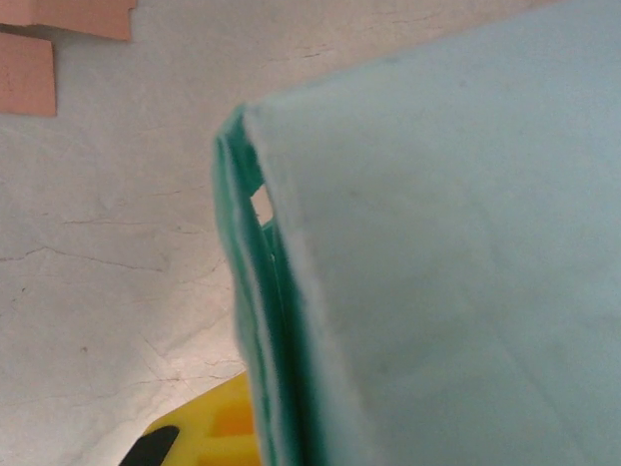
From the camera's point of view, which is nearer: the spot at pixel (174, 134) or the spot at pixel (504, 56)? The spot at pixel (504, 56)
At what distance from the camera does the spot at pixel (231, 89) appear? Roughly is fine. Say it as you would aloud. Twenty centimetres
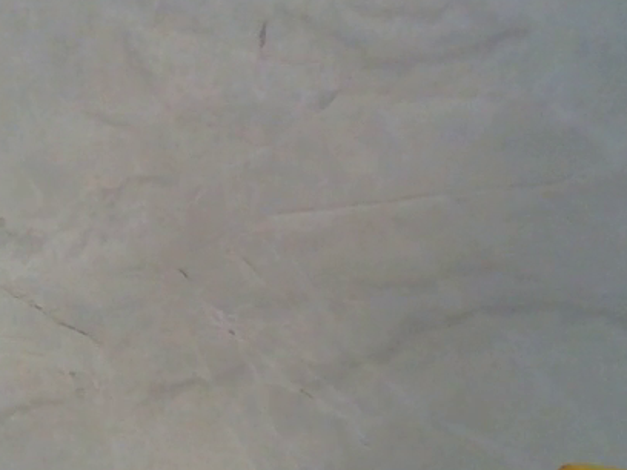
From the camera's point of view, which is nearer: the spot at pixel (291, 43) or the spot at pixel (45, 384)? The spot at pixel (45, 384)
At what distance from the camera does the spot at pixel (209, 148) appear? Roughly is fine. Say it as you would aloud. Twenty-three centimetres
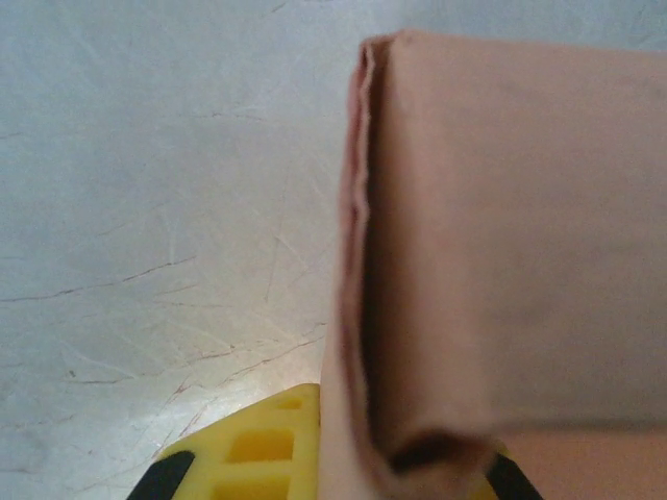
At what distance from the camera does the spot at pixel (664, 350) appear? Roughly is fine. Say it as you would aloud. Ten centimetres
